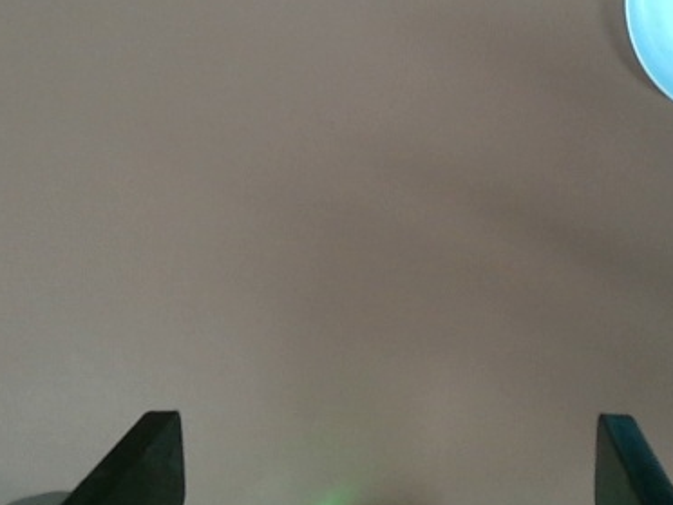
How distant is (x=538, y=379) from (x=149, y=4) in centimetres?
44.3

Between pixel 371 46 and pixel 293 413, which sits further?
pixel 293 413

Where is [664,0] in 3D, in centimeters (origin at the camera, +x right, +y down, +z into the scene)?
(22.6, -17.3, 44.4)

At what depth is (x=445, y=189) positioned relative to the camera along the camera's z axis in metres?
0.550

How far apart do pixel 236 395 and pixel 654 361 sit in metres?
0.381

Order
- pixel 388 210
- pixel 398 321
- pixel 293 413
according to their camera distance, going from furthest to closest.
1. pixel 293 413
2. pixel 398 321
3. pixel 388 210

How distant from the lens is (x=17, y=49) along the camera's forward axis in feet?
1.903

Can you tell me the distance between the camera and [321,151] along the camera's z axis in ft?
1.837

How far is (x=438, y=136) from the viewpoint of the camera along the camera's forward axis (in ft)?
1.747

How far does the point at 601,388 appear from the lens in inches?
23.59

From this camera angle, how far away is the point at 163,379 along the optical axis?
699mm

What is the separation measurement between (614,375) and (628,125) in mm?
224

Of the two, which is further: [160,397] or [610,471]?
[160,397]

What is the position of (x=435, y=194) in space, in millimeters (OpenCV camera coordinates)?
(79, -46, 554)

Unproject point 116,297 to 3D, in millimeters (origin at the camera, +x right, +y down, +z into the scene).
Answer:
(-195, 39, 669)

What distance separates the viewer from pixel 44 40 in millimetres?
571

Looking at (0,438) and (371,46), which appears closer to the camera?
(371,46)

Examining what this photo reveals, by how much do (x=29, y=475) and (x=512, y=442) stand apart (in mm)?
502

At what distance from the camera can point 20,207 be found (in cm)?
64.7

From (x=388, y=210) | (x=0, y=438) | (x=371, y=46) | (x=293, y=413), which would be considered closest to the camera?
(x=371, y=46)

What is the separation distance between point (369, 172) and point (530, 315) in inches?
7.17

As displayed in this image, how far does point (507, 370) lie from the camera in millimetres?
612

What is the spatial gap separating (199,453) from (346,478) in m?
0.147
